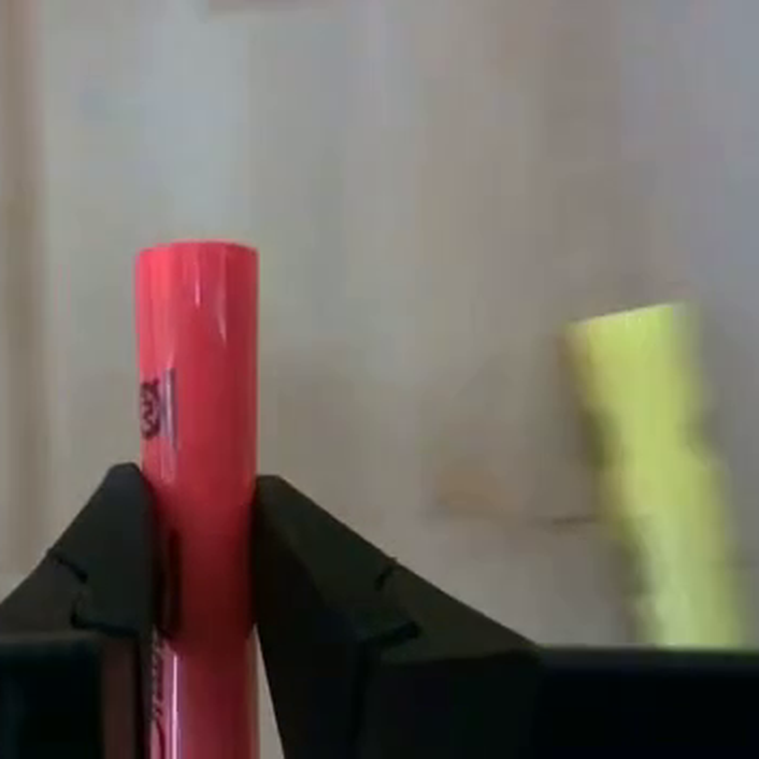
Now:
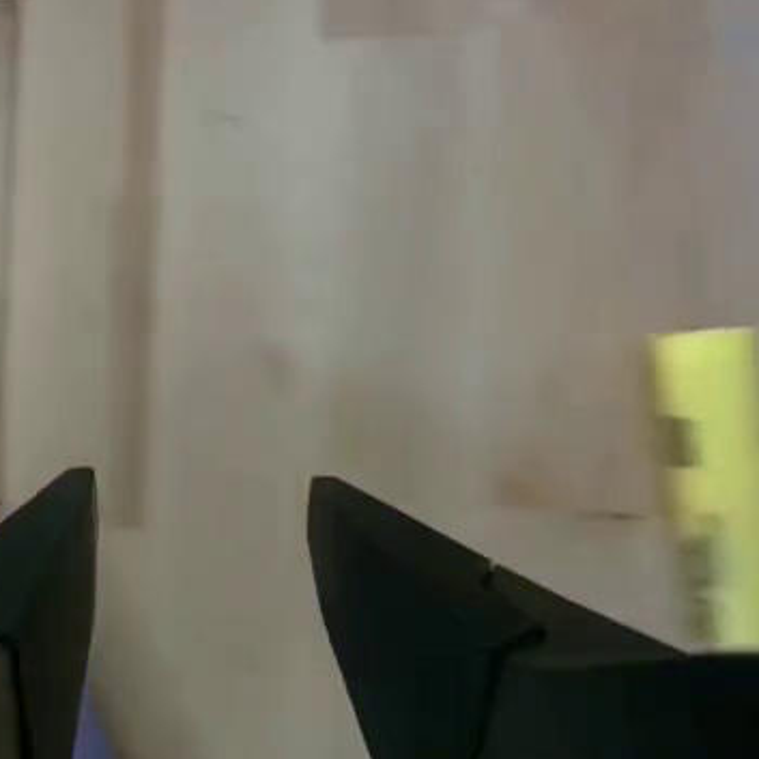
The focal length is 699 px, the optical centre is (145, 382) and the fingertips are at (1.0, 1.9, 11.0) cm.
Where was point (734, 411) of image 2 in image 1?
[657, 398]
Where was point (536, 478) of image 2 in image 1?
[473, 485]
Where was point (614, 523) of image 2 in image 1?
[554, 531]
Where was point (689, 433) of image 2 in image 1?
[615, 427]
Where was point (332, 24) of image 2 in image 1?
[219, 4]
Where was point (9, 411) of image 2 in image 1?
out of view
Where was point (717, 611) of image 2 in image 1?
[647, 619]
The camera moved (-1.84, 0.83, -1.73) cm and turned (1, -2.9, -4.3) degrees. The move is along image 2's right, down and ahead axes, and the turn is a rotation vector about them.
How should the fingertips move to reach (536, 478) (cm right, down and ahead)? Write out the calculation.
Same point in image 1: (473, 485)
Lens distortion: small
With the camera's turn undone = (473, 485) rotated by (-1, 2.9, 4.3) degrees = (509, 527)
Parallax in y = 527 − 478 = 49 px
Pixels from centre = 527 − 382 = 145 px
Depth = (focal length × move down − pixels from centre × move ahead) ÷ parallax = (699 × 0.83 − 145 × (-1.73)) ÷ 49 = (580.17 − (-250.85)) ÷ 49 = 831.02 ÷ 49 = 17.0 cm
Right of the camera = (x − centre x) × depth ÷ focal length = (536 − 145) × 17.0 ÷ 699 = 9.5 cm
Down from the camera = (y − centre y) × depth ÷ focal length = (478 − 382) × 17.0 ÷ 699 = 2.3 cm
Offset = (right, down, depth) − fingertips = (9.5, 2.3, 17.0) − (1.0, 1.9, 11.0) = (8.5, 0.4, 6.0) cm
Would the fingertips close on that exact spot? no
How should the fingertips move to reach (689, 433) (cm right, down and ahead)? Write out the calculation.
Same point in image 1: (615, 427)
Lens distortion: small
With the camera's turn undone = (615, 427) rotated by (-1, 2.9, 4.3) degrees = (664, 479)
Parallax in y = 479 − 433 = 46 px
Pixels from centre = 479 − 382 = 97 px
Depth = (focal length × move down − pixels from centre × move ahead) ÷ parallax = (699 × 0.83 − 97 × (-1.73)) ÷ 46 = (580.17 − (-167.81)) ÷ 46 = 747.98 ÷ 46 = 16.3 cm
Right of the camera ≈ 12.9 cm
Down from the camera ≈ 1.2 cm
Offset = (right, down, depth) − fingertips = (12.9, 1.2, 16.3) − (1.0, 1.9, 11.0) = (11.9, -0.7, 5.3) cm
Would the fingertips close on that exact spot? no
